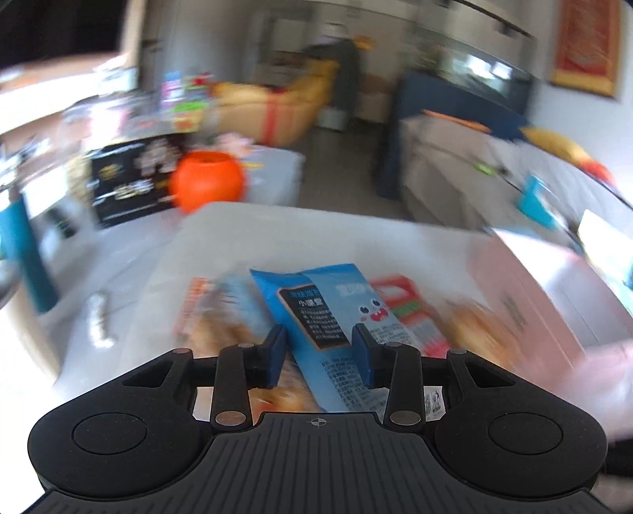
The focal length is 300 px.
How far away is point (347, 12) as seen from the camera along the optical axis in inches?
143.21

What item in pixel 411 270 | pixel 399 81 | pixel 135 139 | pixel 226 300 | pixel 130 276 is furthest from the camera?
pixel 399 81

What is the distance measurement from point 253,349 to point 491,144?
1.89 metres

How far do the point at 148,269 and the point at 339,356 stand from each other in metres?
0.39

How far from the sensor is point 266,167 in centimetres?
89.6

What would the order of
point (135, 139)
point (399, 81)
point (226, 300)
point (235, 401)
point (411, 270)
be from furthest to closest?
1. point (399, 81)
2. point (135, 139)
3. point (411, 270)
4. point (226, 300)
5. point (235, 401)

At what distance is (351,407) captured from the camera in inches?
5.23

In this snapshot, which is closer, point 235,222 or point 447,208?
point 235,222

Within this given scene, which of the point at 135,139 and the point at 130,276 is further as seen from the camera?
the point at 135,139

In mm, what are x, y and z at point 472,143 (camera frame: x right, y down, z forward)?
(913, -696, 1477)

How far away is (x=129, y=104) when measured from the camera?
0.50 metres

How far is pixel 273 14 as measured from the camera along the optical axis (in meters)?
3.81

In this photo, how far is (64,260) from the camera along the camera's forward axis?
0.39 meters

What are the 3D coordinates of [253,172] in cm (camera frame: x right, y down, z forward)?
(-19.3, -26.6, 84.5)

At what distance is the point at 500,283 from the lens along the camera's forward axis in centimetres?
28.6

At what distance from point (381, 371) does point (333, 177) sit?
219.4 centimetres

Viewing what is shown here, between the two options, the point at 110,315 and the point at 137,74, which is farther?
the point at 137,74

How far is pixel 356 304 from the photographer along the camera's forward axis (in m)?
0.19

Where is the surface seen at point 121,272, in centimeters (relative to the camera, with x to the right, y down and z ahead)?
(-31.5, 1.7, 40.1)

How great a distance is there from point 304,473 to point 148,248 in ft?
1.69

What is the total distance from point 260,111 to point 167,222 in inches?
48.84

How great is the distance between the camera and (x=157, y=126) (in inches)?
20.59

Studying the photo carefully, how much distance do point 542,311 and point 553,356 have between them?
0.04 metres
